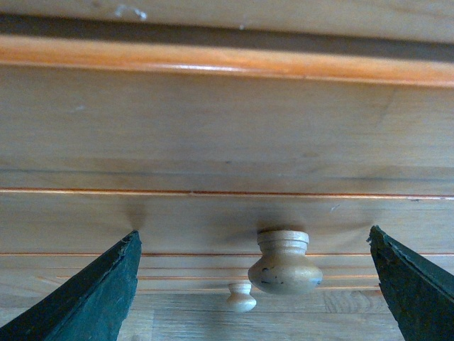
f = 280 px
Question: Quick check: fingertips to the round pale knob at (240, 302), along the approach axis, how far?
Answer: ~6.6 centimetres

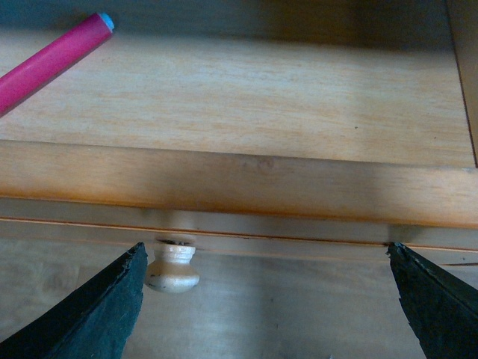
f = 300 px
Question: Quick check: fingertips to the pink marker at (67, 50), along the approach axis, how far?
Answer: ~11.6 centimetres

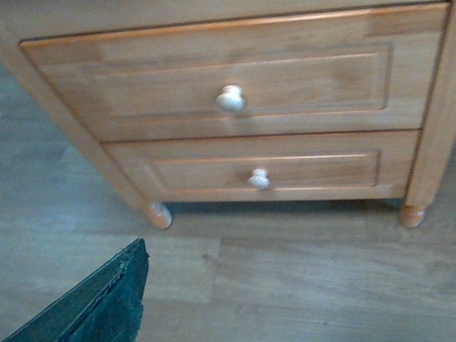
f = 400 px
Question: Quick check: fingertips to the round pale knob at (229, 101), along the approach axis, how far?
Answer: ~27.1 centimetres

